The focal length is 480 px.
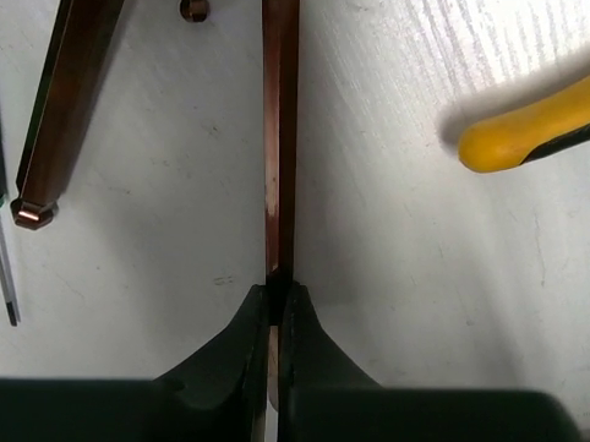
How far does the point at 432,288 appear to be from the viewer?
0.466 feet

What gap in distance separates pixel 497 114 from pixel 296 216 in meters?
0.057

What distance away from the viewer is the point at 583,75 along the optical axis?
0.107 metres

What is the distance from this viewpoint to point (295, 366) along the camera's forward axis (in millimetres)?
84

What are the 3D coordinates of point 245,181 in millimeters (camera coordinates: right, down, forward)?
(-13, -10, 129)

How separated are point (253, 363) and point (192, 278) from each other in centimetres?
6.4

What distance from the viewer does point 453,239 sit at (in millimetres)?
133

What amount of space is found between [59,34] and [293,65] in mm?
51

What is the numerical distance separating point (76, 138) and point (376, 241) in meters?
0.084

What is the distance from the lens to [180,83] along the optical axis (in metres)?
0.117

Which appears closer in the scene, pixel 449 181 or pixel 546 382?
pixel 449 181

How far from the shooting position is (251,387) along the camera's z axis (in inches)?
2.87

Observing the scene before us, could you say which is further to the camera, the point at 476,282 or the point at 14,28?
the point at 476,282

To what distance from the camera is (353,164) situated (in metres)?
0.124

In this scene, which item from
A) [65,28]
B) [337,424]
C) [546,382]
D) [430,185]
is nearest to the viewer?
[337,424]

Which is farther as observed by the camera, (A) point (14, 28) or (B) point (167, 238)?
(B) point (167, 238)

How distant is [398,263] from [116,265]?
85 millimetres

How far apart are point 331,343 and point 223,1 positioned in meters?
0.077

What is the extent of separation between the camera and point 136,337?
0.164m

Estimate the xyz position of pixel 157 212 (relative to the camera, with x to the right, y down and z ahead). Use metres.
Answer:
(-0.039, -0.002, 0.136)

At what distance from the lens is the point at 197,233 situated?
0.455ft

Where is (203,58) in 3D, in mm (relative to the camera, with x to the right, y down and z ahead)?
(-21, -38, 113)

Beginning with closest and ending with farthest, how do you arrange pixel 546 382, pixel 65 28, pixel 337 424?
pixel 337 424
pixel 65 28
pixel 546 382
